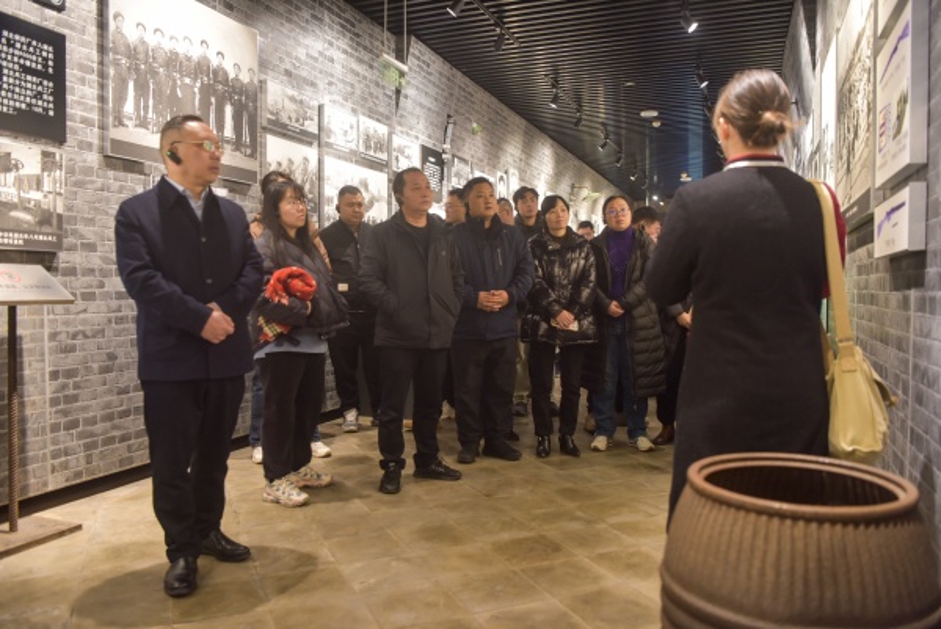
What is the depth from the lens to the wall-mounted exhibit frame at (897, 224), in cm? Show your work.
Edge pixels: (910, 182), (910, 251)
True size parallel to the image plane ≈ 19.7 cm
Size in the image = 251 - 182 = 69 px
Focal length ≈ 750 px
Distance from the camera = focal length * true size / size in the image = 750 * 19.7 / 69 = 214.1 cm
